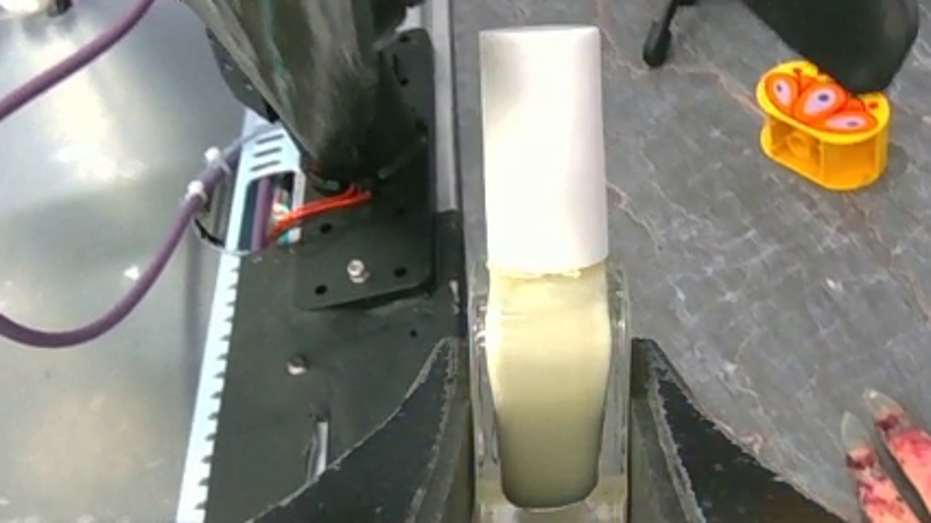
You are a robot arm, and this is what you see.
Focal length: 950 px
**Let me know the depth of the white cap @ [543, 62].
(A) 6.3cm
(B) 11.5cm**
(B) 11.5cm

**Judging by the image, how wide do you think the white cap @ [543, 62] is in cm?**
1.5cm

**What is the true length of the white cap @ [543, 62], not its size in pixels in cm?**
3.0cm

